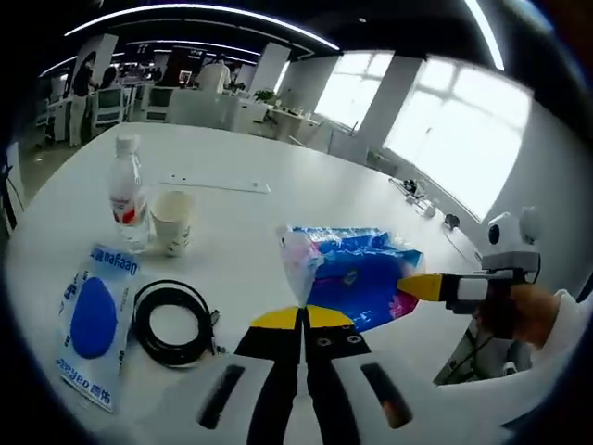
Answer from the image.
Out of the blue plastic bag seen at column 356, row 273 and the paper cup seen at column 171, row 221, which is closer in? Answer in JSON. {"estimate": "blue plastic bag"}
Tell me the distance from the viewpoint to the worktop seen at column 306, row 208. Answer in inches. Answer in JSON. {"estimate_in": 20.9}
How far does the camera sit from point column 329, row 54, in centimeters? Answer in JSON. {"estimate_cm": 361.6}
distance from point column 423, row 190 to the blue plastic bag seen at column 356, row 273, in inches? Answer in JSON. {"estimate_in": 62.8}
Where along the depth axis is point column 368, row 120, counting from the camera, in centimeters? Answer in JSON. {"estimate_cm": 274.5}
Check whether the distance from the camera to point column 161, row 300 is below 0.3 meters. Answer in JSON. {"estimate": true}
